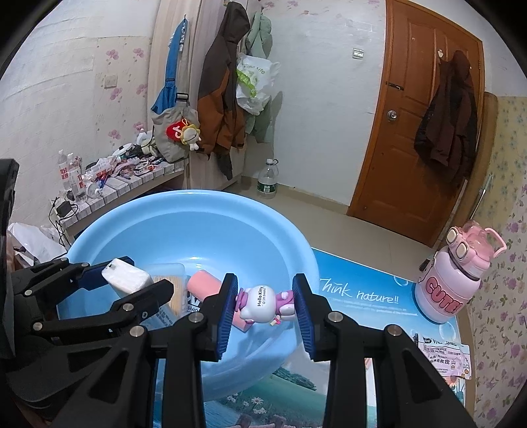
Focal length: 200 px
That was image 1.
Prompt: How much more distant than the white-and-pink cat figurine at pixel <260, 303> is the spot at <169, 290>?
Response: 31 millimetres

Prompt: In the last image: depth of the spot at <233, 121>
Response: 1028 millimetres

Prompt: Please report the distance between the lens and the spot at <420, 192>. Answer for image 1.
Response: 1215 millimetres

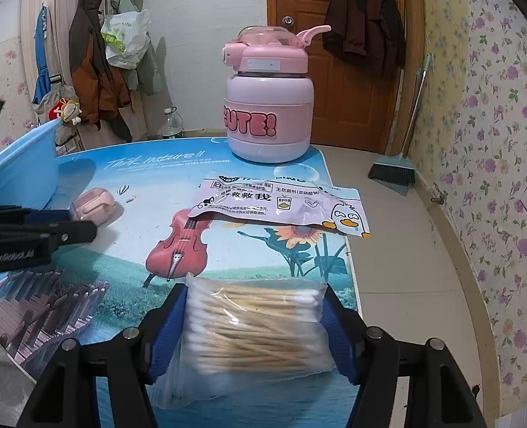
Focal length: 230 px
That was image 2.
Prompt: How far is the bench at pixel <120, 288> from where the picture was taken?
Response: 128 millimetres

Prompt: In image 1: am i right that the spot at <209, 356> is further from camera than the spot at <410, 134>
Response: No

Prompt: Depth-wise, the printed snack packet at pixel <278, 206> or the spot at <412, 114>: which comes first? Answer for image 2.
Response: The printed snack packet at pixel <278, 206>

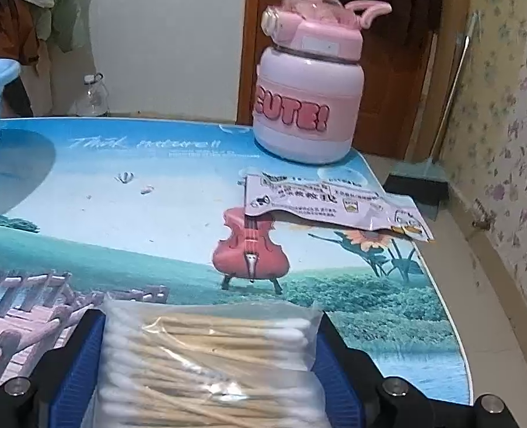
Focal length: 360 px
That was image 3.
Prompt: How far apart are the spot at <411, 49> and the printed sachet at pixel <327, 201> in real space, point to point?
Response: 1598 millimetres

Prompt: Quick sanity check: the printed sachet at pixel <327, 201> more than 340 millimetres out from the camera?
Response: No

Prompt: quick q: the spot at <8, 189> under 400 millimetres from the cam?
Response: Yes

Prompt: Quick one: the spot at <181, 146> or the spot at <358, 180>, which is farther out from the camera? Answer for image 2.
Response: The spot at <358, 180>

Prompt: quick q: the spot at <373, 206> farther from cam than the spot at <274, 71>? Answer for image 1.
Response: Yes

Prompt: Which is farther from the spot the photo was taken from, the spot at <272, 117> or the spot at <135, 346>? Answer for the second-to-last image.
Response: The spot at <272, 117>

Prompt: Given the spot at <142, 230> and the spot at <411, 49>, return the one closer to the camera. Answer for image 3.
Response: The spot at <142, 230>

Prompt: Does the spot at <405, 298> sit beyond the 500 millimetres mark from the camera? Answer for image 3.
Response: No

